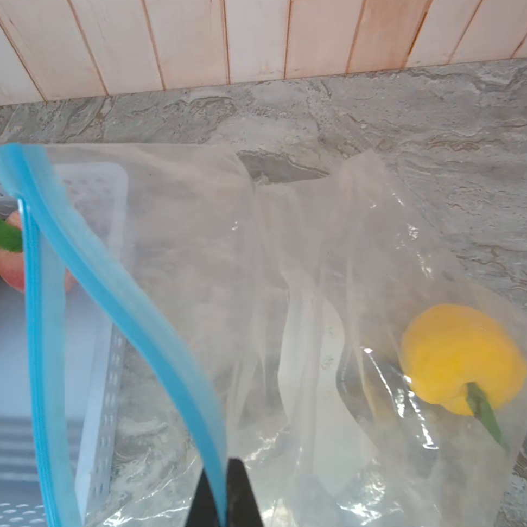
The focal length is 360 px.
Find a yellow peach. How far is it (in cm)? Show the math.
Position in the image: (462, 358)
Edge pixels: (443, 407), (494, 318)
Size in pixels = √((494 − 443)² + (407 − 318)²) = 103 px
Physical size ≈ 7.6 cm
Depth = focal length × physical size / size in pixels = 360 × 7.6 / 103 = 26.6 cm
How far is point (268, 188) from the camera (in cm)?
38.3
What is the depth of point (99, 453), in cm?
26.8
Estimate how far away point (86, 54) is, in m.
0.406
